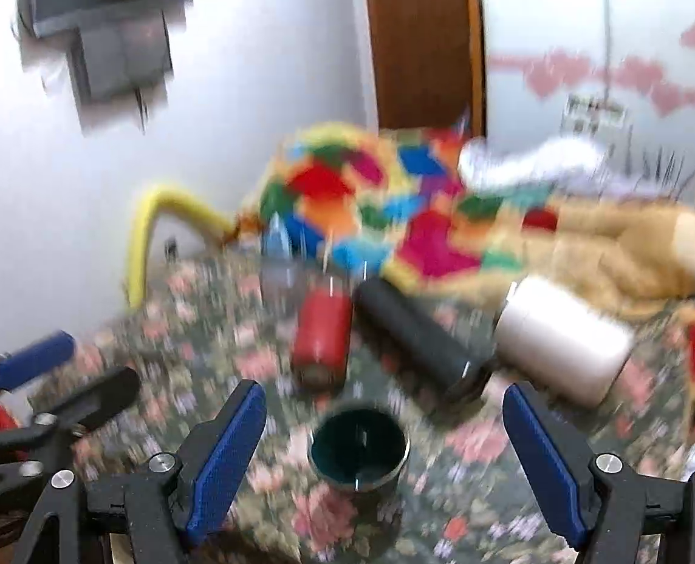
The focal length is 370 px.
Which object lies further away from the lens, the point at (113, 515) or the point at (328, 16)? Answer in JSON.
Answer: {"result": "point at (328, 16)"}
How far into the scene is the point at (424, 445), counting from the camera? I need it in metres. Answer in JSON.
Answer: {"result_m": 0.33}
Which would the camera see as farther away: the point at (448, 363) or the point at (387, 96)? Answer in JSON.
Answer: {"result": "point at (387, 96)"}
